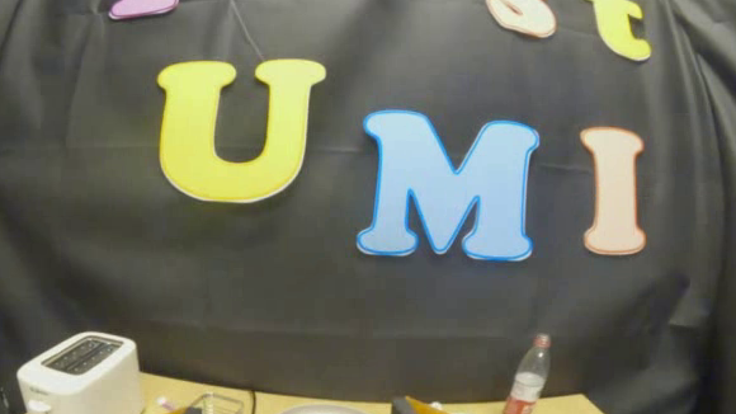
point column 593, row 29 distance to camera: 84.9 cm
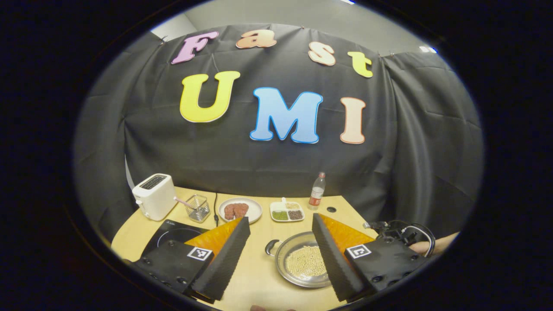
point column 346, row 124 distance to camera: 70.5 cm
